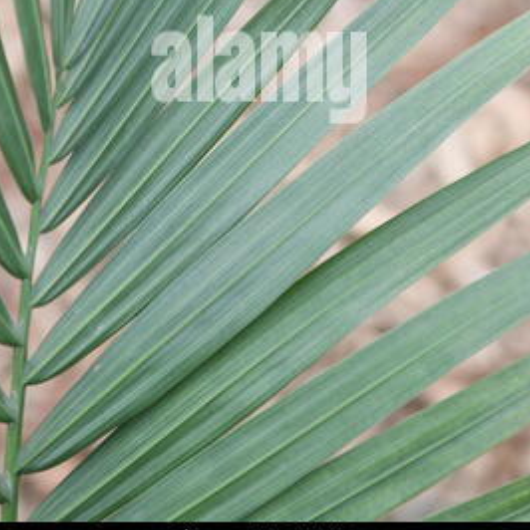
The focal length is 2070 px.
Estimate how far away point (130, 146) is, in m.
0.773
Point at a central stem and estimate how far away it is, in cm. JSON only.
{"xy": [24, 339], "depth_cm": 78.3}
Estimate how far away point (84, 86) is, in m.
0.794
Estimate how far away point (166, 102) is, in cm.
77.5
